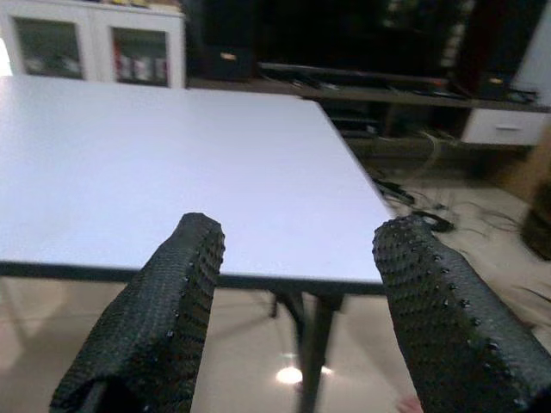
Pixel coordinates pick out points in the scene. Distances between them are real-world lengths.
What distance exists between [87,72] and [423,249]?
1.597 meters

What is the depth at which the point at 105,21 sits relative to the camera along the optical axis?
1279 millimetres

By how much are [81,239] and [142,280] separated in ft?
0.888

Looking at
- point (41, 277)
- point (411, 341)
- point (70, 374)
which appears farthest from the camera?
point (41, 277)

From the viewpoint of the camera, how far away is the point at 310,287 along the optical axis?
28.6 centimetres

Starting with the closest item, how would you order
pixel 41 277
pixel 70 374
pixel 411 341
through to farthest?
pixel 70 374 < pixel 411 341 < pixel 41 277

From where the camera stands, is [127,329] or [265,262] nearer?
[127,329]

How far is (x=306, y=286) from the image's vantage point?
285 mm

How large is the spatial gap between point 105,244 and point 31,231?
68 millimetres

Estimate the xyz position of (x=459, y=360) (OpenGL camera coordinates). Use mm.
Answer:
(33, -28, -62)

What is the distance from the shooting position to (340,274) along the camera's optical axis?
0.944 ft

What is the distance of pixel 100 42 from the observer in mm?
1318

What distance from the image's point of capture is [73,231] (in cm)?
30.4

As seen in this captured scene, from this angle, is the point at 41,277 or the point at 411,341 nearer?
the point at 411,341

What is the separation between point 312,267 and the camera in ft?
0.964

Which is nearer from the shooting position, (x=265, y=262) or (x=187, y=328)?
(x=187, y=328)

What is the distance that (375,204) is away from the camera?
16.23 inches

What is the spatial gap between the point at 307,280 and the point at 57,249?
0.205 meters

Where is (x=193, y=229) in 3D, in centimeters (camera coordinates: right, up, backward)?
(-2.0, -0.7, -8.5)

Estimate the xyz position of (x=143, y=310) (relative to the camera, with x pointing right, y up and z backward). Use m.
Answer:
(-0.023, -0.019, -0.059)

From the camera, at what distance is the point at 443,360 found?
0.066m

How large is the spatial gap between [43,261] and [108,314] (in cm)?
25.9
